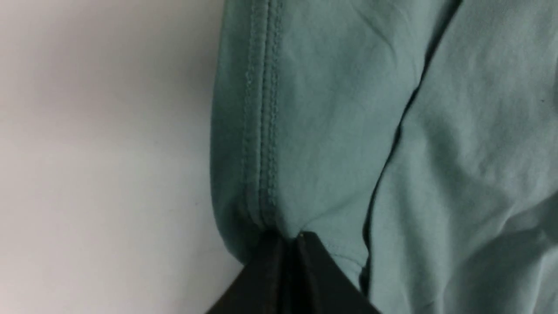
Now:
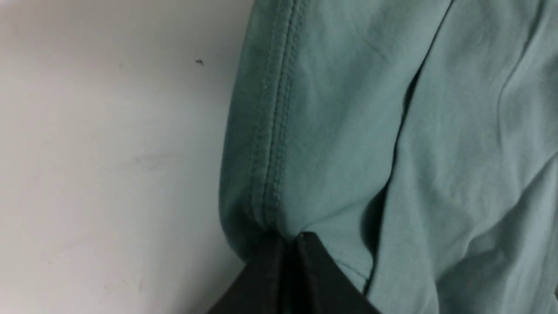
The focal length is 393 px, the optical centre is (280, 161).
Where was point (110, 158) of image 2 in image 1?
out of view
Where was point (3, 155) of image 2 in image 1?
out of view
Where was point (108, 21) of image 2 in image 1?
out of view
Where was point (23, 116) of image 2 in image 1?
out of view
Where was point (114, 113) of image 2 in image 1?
out of view
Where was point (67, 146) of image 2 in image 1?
out of view
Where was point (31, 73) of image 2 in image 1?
out of view
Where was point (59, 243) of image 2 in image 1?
out of view
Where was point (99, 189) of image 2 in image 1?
out of view
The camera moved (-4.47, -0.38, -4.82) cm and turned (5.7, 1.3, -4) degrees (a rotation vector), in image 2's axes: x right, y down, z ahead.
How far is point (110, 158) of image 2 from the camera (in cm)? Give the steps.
In image 1: out of view, so can't triangulate
Estimated depth ≈ 16.9 cm
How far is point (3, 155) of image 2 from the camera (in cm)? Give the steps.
In image 1: out of view, so can't triangulate
Estimated depth ≈ 15.7 cm
